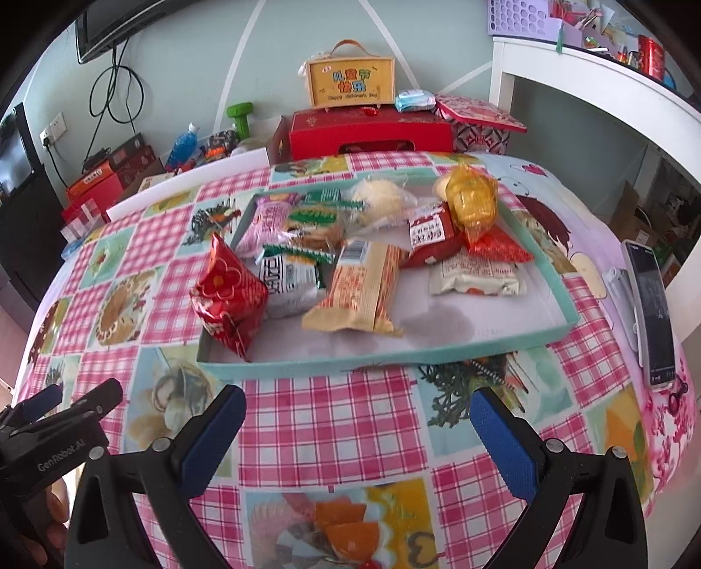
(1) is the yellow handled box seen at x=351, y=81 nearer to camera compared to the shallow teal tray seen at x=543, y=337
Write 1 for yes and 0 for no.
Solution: 0
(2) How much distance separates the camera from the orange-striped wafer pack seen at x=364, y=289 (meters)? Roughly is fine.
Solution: around 0.18 m
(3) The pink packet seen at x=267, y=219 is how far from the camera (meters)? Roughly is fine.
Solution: around 0.24 m
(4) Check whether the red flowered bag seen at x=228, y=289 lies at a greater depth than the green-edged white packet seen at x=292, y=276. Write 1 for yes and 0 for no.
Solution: 0
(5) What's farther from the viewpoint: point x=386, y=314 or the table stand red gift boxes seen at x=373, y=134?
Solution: the table stand red gift boxes seen at x=373, y=134
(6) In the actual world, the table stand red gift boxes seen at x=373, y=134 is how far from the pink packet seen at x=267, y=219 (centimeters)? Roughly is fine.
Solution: around 35 cm
